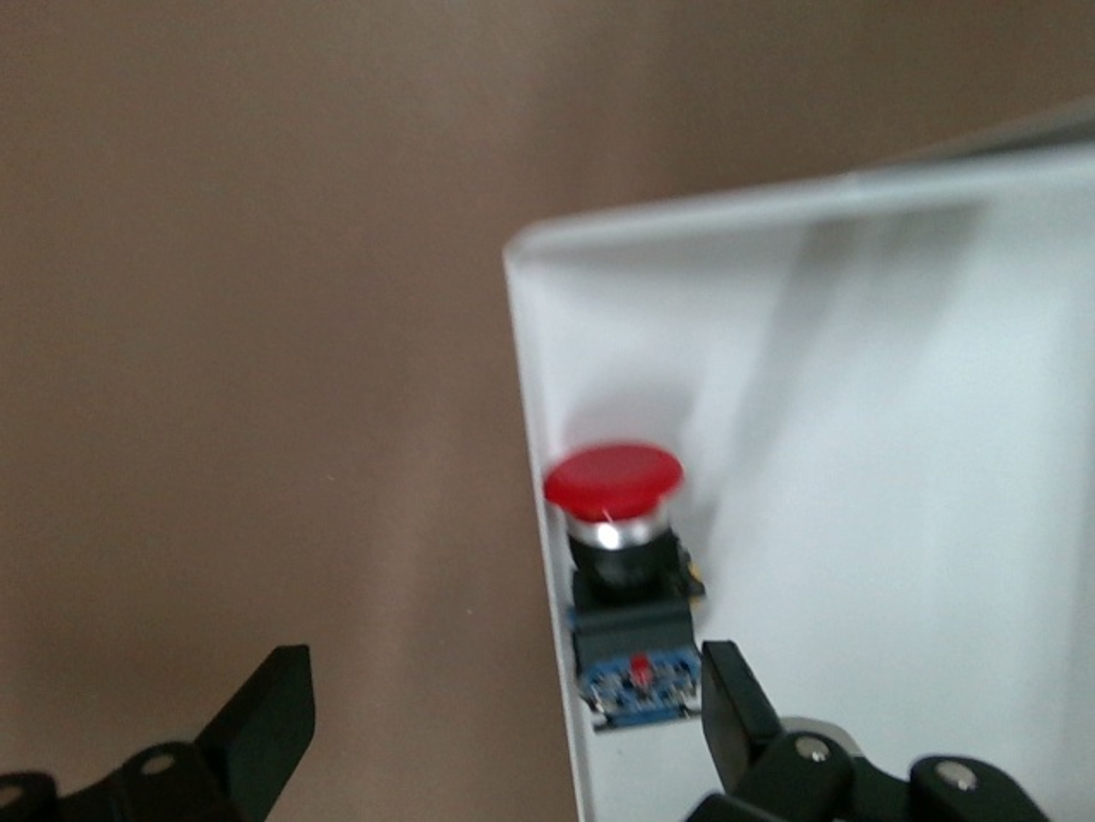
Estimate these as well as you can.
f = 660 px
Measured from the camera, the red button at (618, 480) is 17.9 centimetres away.
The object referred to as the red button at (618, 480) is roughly 3.8 centimetres long.
